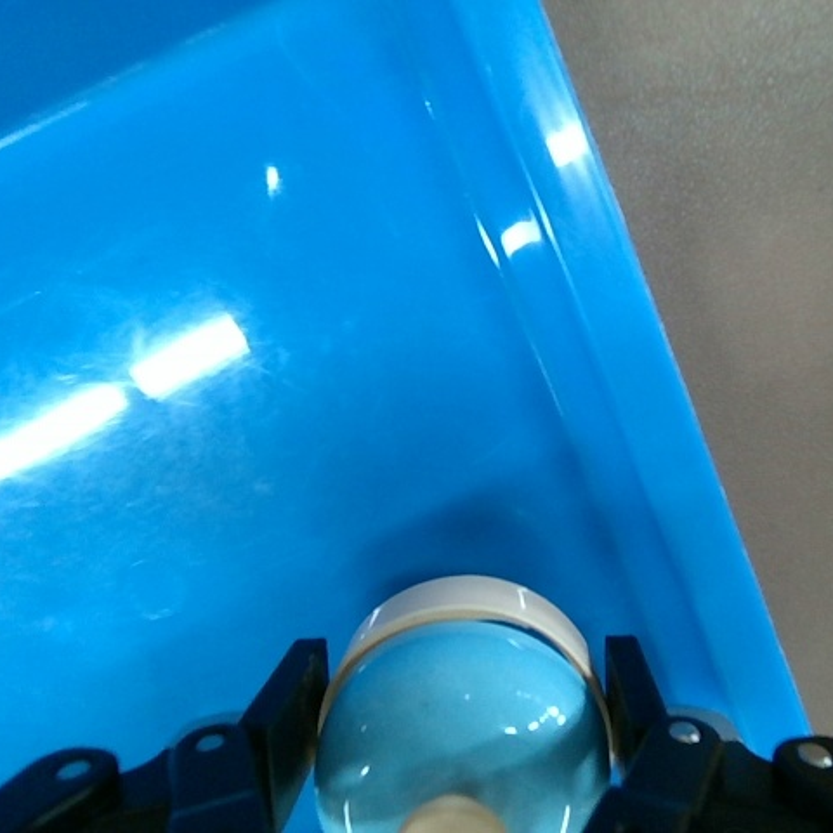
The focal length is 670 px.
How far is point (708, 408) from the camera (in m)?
0.16
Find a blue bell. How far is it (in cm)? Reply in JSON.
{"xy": [467, 705], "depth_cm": 11.6}
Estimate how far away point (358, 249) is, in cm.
15.0
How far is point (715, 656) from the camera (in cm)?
14.0
